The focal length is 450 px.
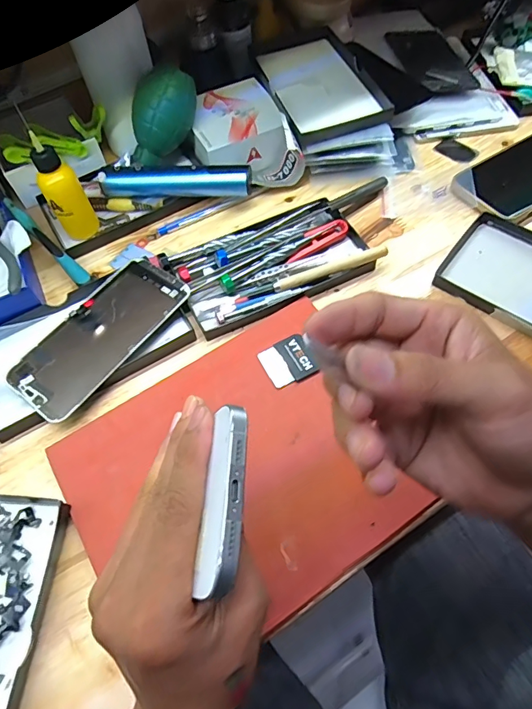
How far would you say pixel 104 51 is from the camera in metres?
0.439

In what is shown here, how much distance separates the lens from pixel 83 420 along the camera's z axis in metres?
0.365

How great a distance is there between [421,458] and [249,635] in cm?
11.2

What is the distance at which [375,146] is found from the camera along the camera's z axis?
1.544 feet

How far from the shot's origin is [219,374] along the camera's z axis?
0.374m

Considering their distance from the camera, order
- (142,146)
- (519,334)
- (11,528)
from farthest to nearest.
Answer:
(142,146), (519,334), (11,528)

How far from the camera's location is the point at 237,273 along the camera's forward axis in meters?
0.419

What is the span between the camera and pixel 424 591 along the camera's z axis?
1.313 ft

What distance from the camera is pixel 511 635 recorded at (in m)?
0.375

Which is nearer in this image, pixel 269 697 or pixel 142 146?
pixel 269 697

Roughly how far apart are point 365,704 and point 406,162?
2.021 ft

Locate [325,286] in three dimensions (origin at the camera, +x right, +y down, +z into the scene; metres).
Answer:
(0.054, -0.063, 0.415)

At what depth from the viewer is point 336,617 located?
0.945 meters

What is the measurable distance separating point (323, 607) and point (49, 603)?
0.806m

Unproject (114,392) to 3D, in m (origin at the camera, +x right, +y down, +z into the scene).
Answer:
(-0.126, 0.032, 0.374)

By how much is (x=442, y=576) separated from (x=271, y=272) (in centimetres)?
30.8

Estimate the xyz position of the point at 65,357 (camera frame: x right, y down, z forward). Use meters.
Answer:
(-0.168, 0.002, 0.376)

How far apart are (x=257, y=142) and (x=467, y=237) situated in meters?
0.238

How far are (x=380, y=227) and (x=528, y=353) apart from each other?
0.602ft

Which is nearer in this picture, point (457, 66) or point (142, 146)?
point (142, 146)

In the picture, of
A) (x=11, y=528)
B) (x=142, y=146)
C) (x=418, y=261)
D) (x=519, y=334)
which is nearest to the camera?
(x=11, y=528)

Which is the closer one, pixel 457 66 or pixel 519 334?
pixel 519 334

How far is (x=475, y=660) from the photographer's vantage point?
0.377 metres
